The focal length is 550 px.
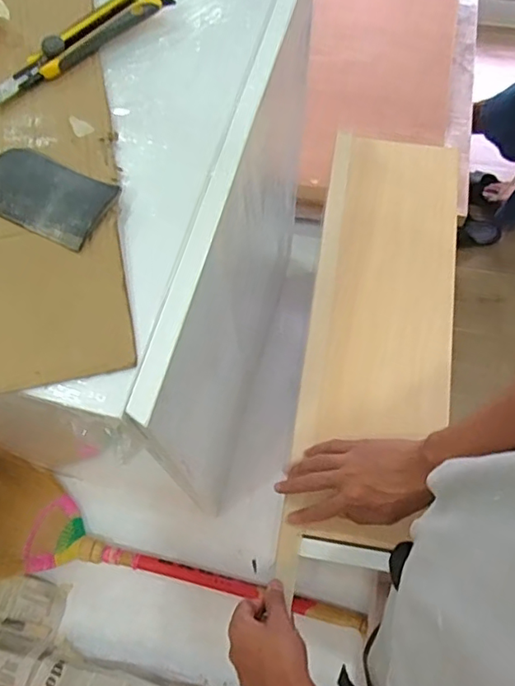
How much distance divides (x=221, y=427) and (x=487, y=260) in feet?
3.304

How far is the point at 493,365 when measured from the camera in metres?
1.518

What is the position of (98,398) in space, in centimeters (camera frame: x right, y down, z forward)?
(-11.9, 4.1, 40.7)

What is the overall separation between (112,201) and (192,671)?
818 millimetres

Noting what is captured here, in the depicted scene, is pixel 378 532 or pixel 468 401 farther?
pixel 468 401

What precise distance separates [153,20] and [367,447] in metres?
0.491

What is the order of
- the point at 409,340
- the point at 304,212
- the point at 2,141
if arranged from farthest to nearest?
the point at 304,212
the point at 409,340
the point at 2,141

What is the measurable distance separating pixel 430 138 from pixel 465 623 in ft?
3.503

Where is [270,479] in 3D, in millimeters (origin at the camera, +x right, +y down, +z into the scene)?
(25, 261, 1040)

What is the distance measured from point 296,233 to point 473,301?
60.6 cm

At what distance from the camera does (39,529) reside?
95.5 centimetres

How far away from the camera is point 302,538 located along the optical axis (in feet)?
2.040

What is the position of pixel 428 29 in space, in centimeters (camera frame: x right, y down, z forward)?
(38.5, -70.4, 125.5)

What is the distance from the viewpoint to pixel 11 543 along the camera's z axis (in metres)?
0.966

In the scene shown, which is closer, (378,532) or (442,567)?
(442,567)

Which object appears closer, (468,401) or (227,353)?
(227,353)

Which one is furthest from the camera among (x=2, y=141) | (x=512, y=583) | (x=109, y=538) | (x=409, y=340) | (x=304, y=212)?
(x=304, y=212)

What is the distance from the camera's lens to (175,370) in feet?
3.409

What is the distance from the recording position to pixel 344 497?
590 millimetres

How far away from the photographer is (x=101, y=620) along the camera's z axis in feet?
3.088

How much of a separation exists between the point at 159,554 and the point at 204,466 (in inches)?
6.97

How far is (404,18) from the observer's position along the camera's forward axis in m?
1.259

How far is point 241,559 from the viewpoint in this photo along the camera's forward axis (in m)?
0.987
